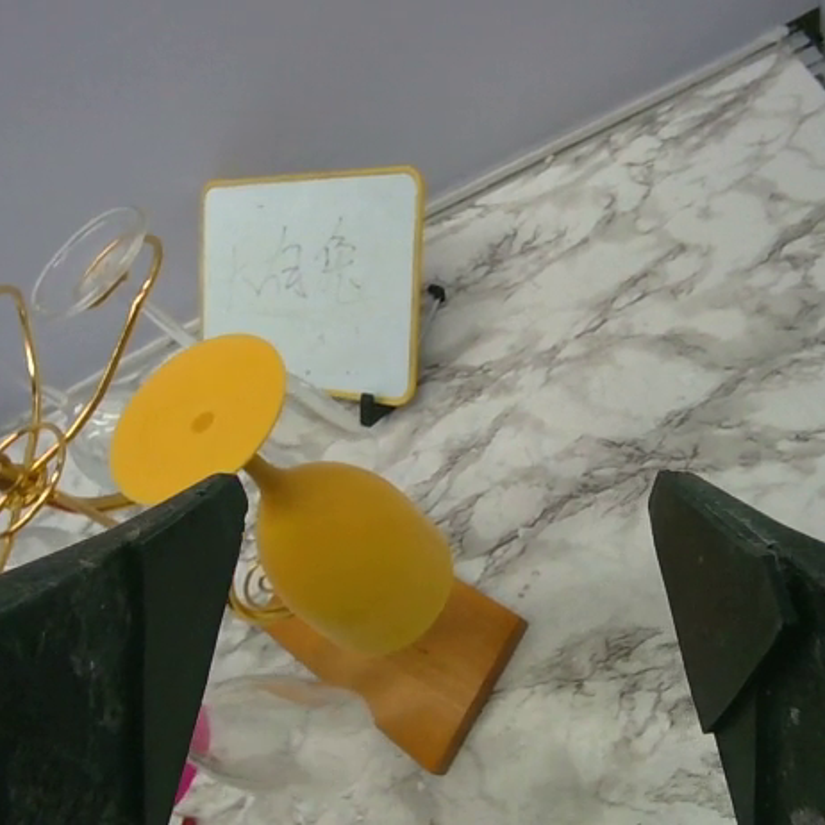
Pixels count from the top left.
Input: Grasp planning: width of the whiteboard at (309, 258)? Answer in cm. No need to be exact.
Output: 20cm
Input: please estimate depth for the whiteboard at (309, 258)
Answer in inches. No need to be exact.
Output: 27in
